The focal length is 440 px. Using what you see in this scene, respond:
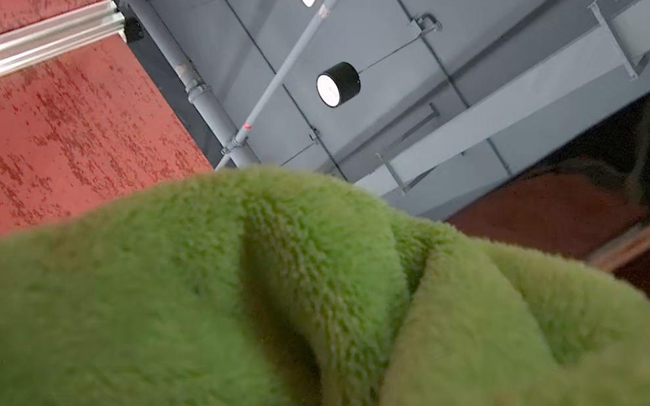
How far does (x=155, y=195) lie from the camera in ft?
0.294

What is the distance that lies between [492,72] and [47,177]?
2.321m

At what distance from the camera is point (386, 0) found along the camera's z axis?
2.664m

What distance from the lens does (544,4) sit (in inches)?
80.53

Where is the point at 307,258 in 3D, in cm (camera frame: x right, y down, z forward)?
(-0.3, 0.9, 8.2)

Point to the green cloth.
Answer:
(145, 343)

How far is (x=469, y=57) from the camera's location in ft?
8.105

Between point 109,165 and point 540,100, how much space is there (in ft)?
5.540

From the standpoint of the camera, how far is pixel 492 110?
1.989 m

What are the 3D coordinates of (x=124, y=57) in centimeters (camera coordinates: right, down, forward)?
(-31.3, -21.6, 72.4)

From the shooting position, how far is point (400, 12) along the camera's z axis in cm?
264.1

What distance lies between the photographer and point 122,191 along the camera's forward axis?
2.231 ft

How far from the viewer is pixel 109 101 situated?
70.1cm
